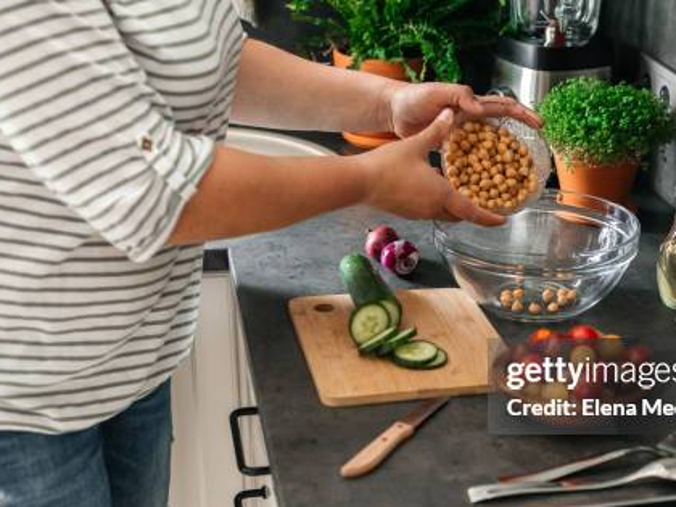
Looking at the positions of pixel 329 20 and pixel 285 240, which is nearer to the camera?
pixel 285 240

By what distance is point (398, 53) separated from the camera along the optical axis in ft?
6.35

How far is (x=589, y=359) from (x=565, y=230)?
0.48 meters

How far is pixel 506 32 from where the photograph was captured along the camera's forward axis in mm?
1867

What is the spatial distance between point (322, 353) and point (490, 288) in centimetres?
24

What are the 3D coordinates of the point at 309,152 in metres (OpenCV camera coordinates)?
(-0.05, -0.18, 1.99)

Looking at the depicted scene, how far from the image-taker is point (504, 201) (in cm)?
132

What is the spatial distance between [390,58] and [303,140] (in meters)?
0.21

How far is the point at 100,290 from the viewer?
0.98 meters

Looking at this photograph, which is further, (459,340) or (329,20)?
(329,20)

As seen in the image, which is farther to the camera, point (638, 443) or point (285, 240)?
point (285, 240)

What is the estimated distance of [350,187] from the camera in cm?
104

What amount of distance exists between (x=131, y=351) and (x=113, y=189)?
25cm

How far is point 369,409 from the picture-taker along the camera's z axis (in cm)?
114

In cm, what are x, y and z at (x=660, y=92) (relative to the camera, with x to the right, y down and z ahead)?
(48, -24, 165)

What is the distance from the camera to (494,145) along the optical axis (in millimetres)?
1341

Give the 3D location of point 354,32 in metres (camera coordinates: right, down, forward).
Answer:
(0.03, -0.39, 1.96)

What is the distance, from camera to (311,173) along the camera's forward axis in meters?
0.99

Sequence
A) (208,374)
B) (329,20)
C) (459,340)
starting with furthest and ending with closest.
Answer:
(329,20), (208,374), (459,340)

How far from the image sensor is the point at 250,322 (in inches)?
52.8

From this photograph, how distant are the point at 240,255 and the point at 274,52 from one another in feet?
1.10

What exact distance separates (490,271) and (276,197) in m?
0.46

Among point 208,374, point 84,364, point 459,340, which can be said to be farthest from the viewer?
point 208,374
